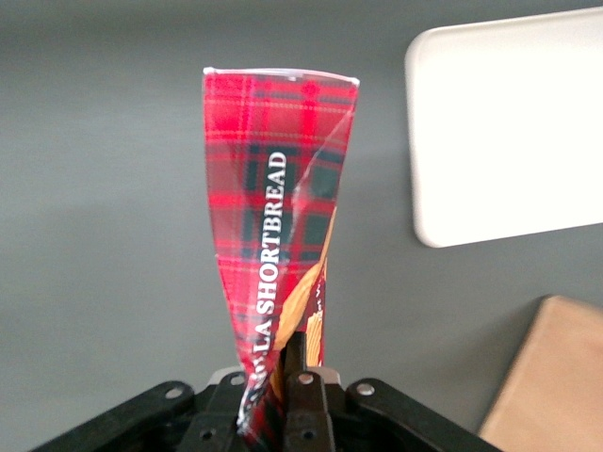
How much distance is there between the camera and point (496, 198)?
0.49m

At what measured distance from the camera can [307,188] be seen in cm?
9.6

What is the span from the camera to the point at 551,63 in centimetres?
44.9

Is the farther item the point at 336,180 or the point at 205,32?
the point at 205,32

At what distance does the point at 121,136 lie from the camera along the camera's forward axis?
430 mm

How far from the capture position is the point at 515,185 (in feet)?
1.59

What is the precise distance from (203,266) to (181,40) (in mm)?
272

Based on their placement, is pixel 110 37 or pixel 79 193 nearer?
pixel 110 37

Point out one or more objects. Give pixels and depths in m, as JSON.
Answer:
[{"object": "box", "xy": [279, 206], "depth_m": 0.096}, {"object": "tray", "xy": [509, 131], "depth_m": 0.466}]

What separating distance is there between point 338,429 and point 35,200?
48.3 cm

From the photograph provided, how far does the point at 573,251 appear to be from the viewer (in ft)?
1.69

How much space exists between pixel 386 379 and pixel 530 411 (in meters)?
0.19

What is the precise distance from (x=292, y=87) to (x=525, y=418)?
1.915ft

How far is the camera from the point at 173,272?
0.48 meters

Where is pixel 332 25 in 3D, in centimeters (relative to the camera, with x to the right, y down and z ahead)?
(3.2, -23.7, 42.0)

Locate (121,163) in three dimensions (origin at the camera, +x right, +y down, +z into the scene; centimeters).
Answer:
(-22.0, -8.1, 43.7)

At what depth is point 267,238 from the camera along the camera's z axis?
96 millimetres

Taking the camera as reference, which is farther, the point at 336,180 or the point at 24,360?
the point at 24,360
